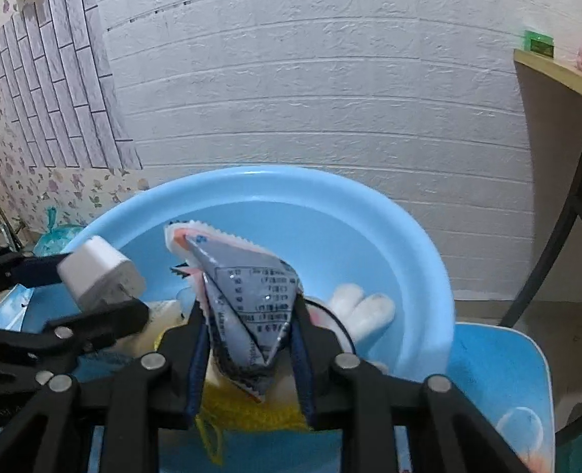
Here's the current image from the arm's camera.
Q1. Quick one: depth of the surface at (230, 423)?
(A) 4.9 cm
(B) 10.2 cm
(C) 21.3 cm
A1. B

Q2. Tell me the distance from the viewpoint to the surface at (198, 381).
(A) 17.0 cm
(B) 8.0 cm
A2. B

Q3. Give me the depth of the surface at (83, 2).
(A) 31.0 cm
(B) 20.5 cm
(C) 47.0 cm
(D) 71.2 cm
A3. C

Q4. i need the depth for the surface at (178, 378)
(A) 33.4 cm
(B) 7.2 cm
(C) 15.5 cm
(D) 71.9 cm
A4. B

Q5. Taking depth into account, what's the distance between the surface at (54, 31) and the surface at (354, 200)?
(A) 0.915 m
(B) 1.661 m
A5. A

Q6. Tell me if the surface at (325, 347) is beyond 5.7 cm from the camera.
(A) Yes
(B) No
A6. A

